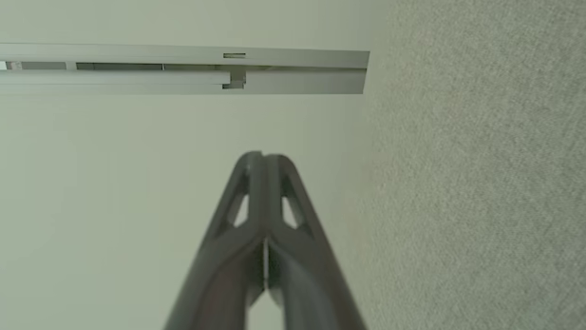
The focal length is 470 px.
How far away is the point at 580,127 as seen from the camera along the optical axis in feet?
0.579

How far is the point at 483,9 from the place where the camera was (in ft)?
0.761

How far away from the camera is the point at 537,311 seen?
20.4 centimetres

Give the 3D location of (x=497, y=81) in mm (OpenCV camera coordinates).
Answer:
(94, -39, 223)

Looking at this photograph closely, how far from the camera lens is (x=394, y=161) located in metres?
0.355

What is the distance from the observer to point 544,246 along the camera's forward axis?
0.651ft

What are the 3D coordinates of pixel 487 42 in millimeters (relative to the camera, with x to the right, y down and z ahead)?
(93, -59, 229)

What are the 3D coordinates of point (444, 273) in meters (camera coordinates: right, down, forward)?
(0.086, 0.061, 0.281)

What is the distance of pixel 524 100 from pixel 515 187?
0.038 meters

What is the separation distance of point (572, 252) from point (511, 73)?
7.8 cm

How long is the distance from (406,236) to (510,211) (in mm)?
119

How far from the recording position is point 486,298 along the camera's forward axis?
239mm

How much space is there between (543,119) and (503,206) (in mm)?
47

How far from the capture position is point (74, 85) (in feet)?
2.056

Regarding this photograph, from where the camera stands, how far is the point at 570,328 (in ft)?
0.614

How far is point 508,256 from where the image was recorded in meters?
0.220

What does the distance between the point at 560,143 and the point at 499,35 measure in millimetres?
62
